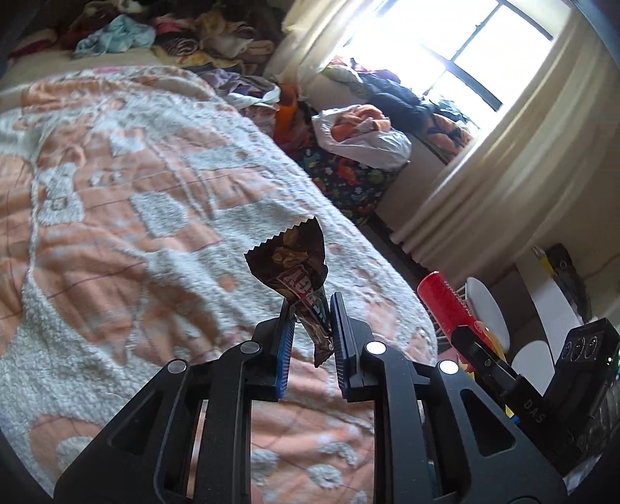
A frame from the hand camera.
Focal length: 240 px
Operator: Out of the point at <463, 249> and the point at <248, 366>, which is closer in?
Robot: the point at <248, 366>
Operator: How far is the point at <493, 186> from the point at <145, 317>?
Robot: ~1.337 m
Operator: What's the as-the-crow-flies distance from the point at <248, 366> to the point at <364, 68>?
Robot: ~1.991 m
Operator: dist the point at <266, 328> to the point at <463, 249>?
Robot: ~1.367 m
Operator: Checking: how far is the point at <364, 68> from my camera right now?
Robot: ~1.411 m
